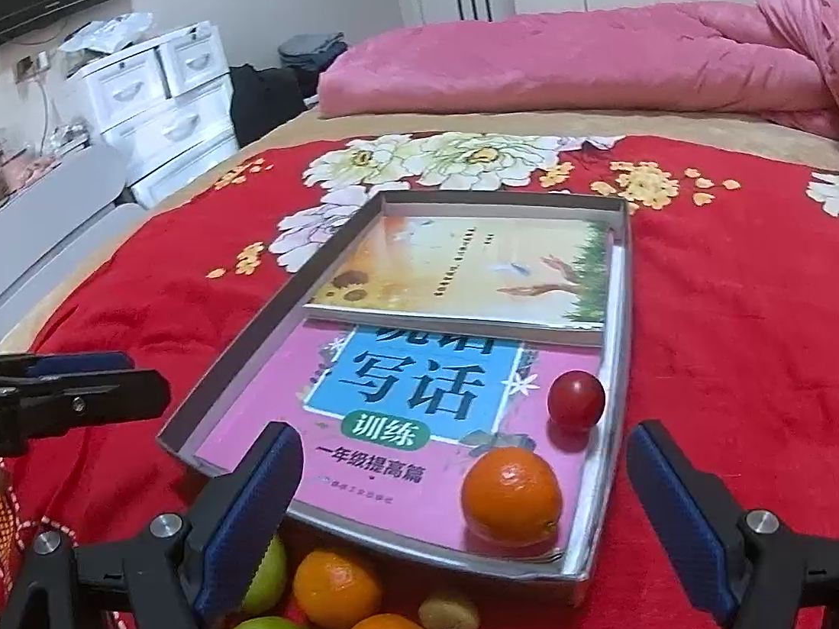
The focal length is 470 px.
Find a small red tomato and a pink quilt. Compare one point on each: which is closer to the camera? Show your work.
Small red tomato: at (576, 396), depth ≈ 21.4 cm
Pink quilt: at (826, 72), depth ≈ 45.1 cm
Compare the depths: 21.4 < 45.1
Closer to the camera: small red tomato
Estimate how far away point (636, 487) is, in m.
0.104
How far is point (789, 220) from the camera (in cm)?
32.2
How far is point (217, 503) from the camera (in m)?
0.075
